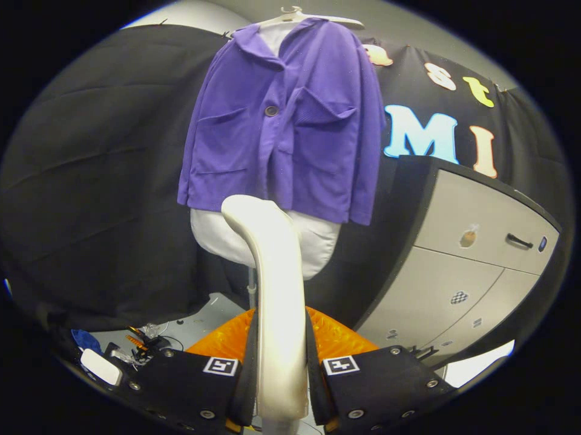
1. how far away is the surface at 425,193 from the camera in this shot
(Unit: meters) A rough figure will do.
0.25m or so.
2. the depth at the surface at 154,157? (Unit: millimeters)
710mm from the camera.
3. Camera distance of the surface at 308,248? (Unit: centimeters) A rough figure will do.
The depth is 34cm.
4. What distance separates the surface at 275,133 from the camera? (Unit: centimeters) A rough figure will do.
28cm, roughly.
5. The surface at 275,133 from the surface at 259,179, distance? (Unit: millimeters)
89mm
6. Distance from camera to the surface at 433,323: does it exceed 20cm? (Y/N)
Y
